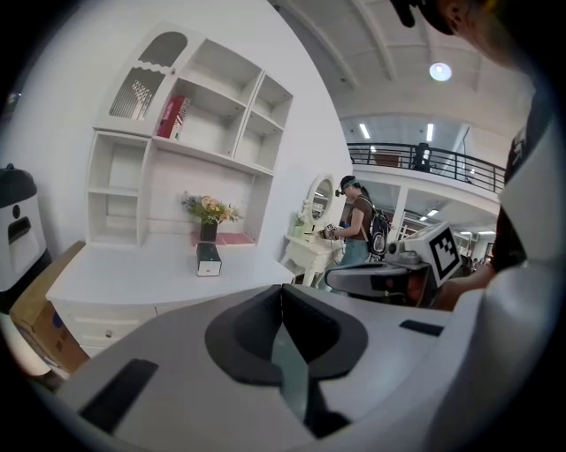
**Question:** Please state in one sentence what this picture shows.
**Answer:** The picture shows a wide-angle view, past the dark jaws of a gripper, of a white desk with shelving in a large indoor space where a person stands at a dressing table.

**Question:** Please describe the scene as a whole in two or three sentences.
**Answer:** A white desk with a hutch of open shelves stands against a pale wall, holding a few items such as flowers and a small dark box-like object. To the right, a person wearing a backpack stands at a white dressing table with an oval mirror, beneath an upper level with a dark railing. A gripper occupies the foreground, and part of another person is visible at the right edge.

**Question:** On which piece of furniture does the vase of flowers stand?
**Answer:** On the white desk.

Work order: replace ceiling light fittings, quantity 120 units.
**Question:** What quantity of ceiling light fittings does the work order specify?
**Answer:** The work order specifies 120 units.

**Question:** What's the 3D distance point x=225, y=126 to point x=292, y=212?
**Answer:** That's roughly 39.7 inches.

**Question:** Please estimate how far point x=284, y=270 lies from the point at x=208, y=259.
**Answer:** 16.1 inches or so.

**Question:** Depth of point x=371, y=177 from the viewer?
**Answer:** Point x=371, y=177 sits about 140.9 inches away.

